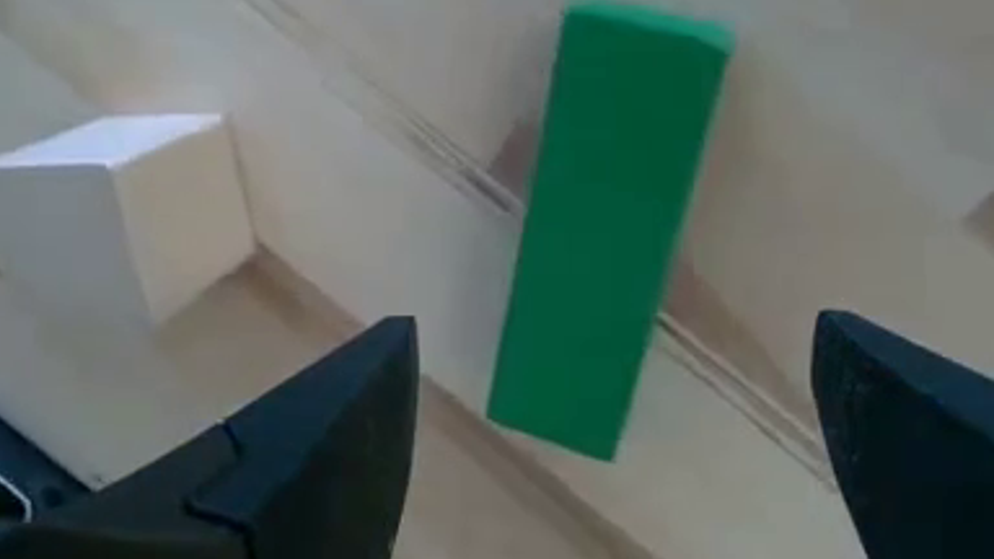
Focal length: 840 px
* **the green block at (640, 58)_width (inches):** 0.9
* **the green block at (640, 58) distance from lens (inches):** 4.8
